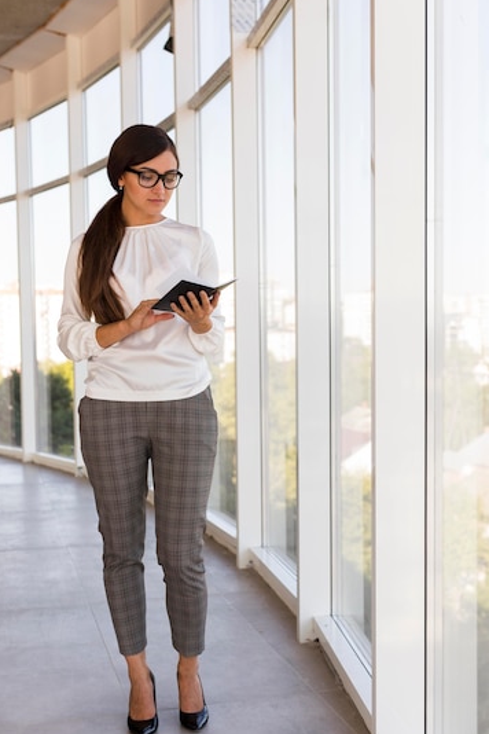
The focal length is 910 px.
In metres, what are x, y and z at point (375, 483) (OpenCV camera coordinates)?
(0.31, 0.27, 2.13)

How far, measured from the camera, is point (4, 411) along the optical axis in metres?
9.40

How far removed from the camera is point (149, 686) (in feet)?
8.31

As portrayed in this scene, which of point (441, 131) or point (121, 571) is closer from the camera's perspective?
point (441, 131)

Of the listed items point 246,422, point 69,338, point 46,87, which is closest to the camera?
point 69,338

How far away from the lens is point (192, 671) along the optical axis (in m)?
2.53

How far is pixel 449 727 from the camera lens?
6.79ft

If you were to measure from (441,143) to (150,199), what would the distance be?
790 millimetres

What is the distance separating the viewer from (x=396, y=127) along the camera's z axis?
2.08 meters

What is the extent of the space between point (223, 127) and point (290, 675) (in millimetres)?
3018

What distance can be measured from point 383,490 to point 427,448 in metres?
0.14

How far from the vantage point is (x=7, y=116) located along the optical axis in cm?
920

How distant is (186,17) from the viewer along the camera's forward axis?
5250 millimetres

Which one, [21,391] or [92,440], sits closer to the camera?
[92,440]

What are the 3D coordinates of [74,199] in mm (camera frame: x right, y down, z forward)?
(-1460, -1436, 7791)

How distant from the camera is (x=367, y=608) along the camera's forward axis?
2.91m

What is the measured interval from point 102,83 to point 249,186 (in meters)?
3.81

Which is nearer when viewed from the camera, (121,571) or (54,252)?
(121,571)

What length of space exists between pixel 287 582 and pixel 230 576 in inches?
19.1

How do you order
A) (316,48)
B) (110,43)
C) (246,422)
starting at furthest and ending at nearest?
(110,43) → (246,422) → (316,48)

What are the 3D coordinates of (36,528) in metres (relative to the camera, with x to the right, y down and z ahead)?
(-1.24, 0.96, 5.37)

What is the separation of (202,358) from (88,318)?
33 centimetres

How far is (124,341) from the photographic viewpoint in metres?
2.42
